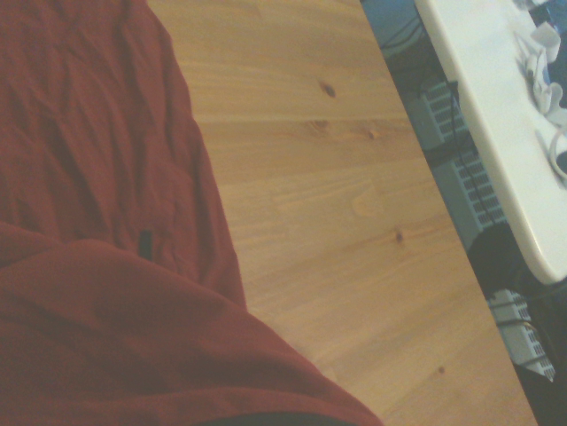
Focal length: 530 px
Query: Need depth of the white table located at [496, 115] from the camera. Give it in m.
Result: 0.720
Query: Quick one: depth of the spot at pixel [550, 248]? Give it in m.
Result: 0.688
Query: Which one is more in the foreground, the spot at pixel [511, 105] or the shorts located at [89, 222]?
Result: shorts located at [89, 222]
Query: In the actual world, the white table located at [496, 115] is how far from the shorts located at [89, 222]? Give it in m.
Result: 0.609
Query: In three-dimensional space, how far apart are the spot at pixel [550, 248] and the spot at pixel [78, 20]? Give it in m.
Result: 0.615
